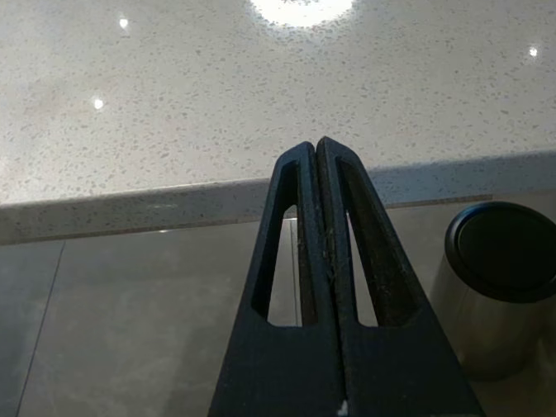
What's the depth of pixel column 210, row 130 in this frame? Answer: Roughly 375 millimeters from the viewpoint.
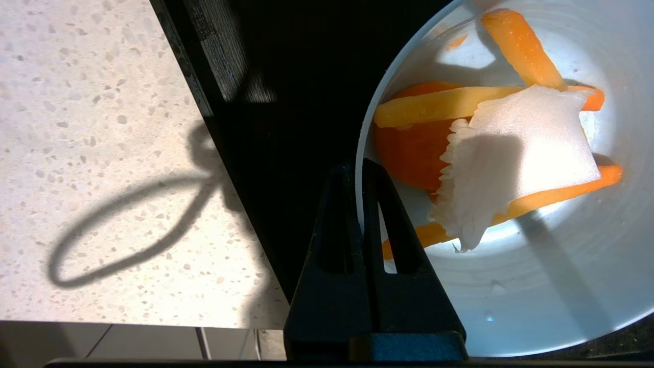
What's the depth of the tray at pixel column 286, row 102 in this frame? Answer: Roughly 136 millimeters from the viewpoint.
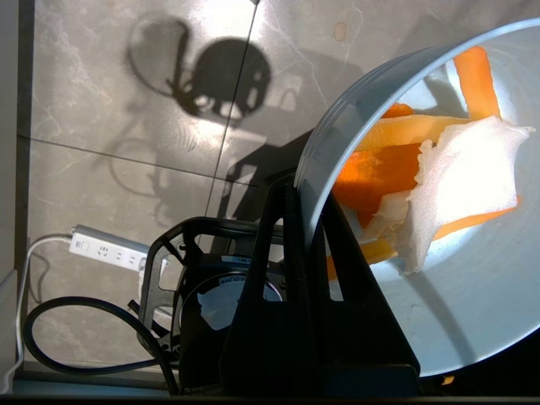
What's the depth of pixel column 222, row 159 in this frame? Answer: Roughly 801 millimeters from the viewpoint.
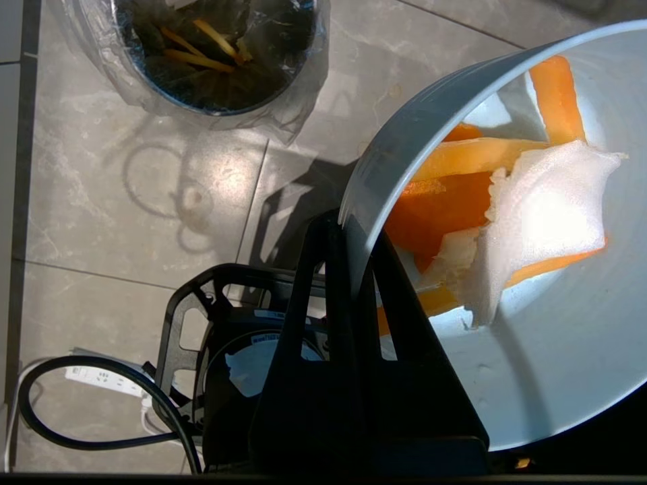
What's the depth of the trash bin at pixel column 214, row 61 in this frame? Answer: Roughly 552 millimeters from the viewpoint.
